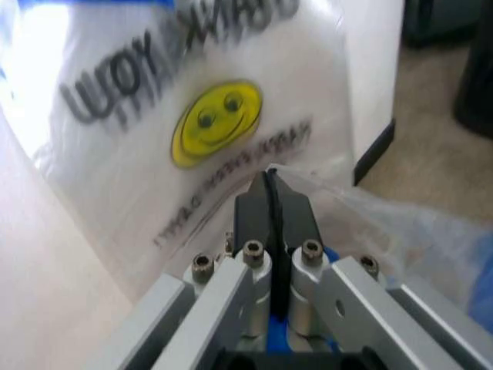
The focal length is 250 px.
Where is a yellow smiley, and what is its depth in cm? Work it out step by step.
Location: (225, 113)
Edges: (172, 142), (260, 96)
Size in pixels = √((260 - 172)² + (142 - 96)²) = 99 px
Physical size ≈ 11.4 cm
Depth = focal length · physical size / size in pixels = 250 · 11.4 / 99 = 28.8 cm
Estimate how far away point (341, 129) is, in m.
0.339
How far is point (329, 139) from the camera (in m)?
0.344
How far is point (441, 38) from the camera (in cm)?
90.0
